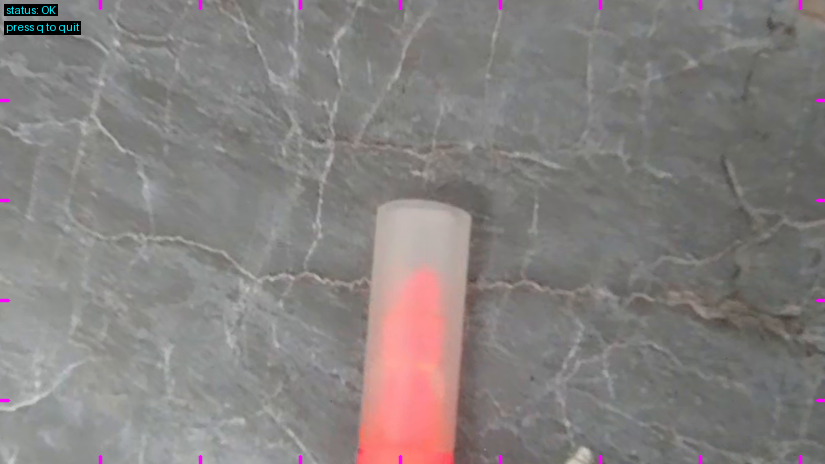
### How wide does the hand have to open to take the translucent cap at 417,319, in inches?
0.6 inches

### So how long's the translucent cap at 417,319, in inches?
1.4 inches

